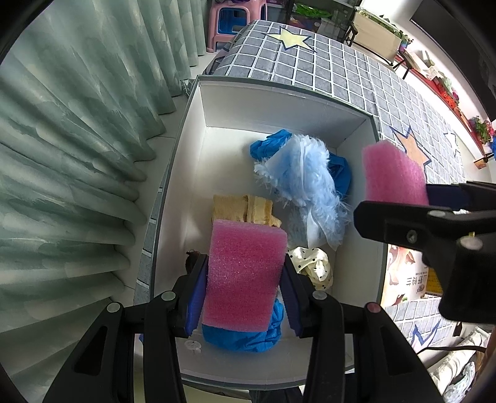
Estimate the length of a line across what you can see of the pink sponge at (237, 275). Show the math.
Real size ≈ 4.0 cm
Edge pixels: (208, 272), (279, 281)
Size in pixels = sqrt((279 - 208)^2 + (281 - 272)^2) = 72 px
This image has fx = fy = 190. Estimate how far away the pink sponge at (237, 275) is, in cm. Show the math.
Depth = focal length * real size / size in pixels = 190 * 4.0 / 72 = 10.6 cm
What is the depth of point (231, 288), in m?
0.099
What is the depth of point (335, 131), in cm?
21.5
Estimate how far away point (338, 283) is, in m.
0.207
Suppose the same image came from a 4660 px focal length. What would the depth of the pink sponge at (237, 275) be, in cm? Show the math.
Depth = focal length * real size / size in pixels = 4660 * 4.0 / 72 = 258.9 cm
